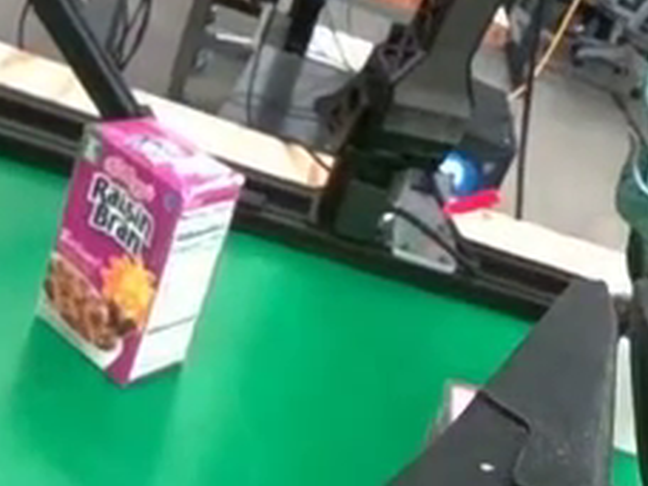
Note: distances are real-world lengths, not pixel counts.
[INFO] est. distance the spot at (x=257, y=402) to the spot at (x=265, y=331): 7 cm.
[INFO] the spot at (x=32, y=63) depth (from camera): 84 cm.
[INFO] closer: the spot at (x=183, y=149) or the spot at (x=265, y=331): The spot at (x=183, y=149).
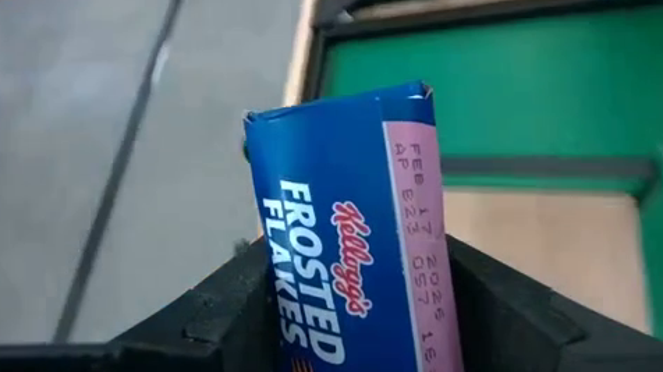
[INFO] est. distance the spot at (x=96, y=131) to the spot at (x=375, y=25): 165 cm.
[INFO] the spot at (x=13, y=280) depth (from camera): 159 cm.
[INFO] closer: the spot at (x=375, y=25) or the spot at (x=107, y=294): The spot at (x=375, y=25).
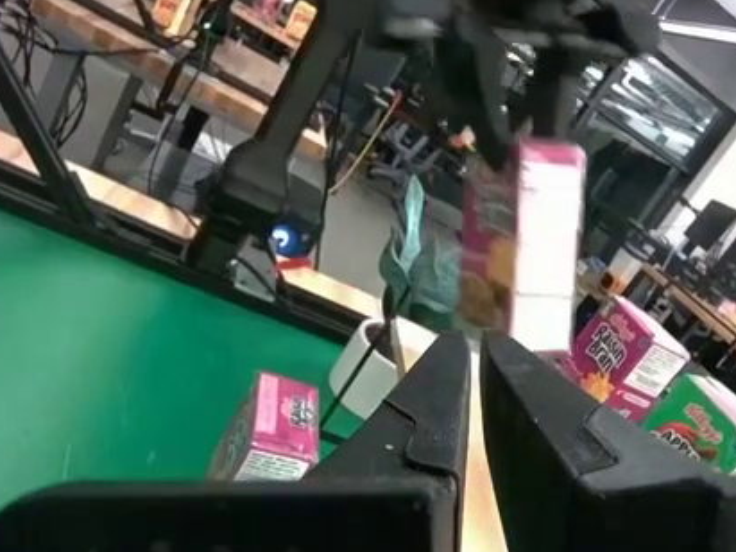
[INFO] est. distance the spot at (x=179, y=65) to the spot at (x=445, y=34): 145 cm.
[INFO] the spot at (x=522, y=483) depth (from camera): 8 cm.
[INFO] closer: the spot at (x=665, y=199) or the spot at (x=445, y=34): The spot at (x=445, y=34).
